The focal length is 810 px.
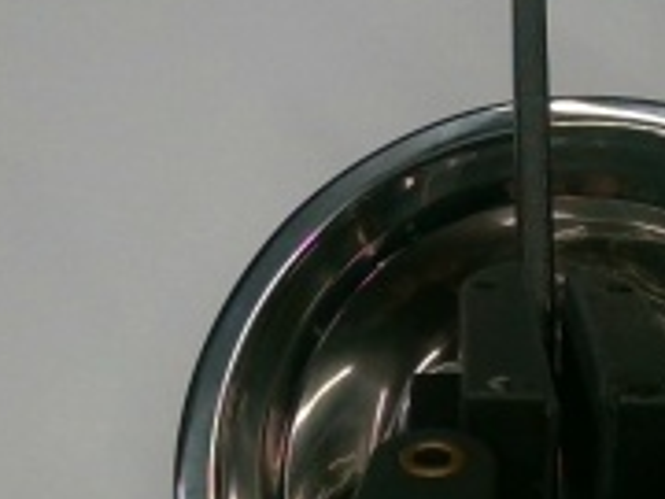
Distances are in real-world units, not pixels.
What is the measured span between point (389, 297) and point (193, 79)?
0.128m

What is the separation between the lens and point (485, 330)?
86 mm

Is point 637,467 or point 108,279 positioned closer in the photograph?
point 637,467

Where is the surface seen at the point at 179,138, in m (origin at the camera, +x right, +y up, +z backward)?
(-0.046, 0.034, -0.258)

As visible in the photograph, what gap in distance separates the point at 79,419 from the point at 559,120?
0.463 feet

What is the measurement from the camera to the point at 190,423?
14.9 cm

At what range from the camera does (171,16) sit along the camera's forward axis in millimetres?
289

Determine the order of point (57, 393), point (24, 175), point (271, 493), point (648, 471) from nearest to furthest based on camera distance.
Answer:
point (648, 471)
point (271, 493)
point (57, 393)
point (24, 175)

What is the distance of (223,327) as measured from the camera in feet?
0.517

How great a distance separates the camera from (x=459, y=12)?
257 millimetres

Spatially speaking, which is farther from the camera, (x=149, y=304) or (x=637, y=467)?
(x=149, y=304)

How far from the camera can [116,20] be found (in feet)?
0.963

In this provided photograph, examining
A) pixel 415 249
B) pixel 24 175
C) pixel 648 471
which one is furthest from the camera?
pixel 24 175

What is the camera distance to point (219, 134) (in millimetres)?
254

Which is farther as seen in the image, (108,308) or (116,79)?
(116,79)

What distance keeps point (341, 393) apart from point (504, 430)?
9.8cm

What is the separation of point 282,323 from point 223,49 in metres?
0.140

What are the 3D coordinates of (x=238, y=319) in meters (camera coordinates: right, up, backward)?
(-0.017, -0.013, -0.158)

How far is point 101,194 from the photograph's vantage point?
0.253 m

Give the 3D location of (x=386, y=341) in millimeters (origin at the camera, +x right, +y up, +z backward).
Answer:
(12, -20, -174)

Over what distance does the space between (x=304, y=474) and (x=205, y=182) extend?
0.361ft

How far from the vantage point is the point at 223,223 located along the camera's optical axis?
23.7 cm

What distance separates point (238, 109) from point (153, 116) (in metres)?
0.028
